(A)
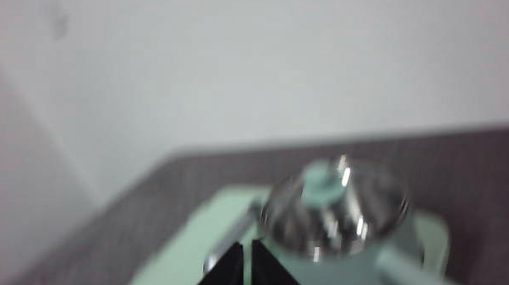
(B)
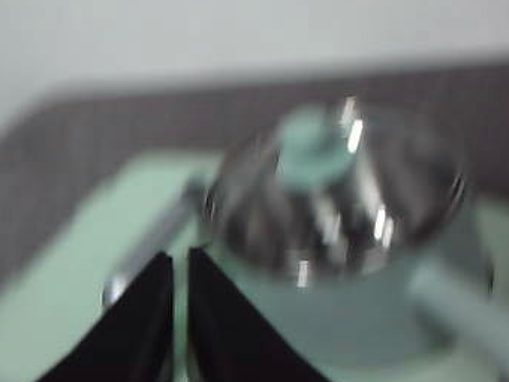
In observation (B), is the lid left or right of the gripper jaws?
right
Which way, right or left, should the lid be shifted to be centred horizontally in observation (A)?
left
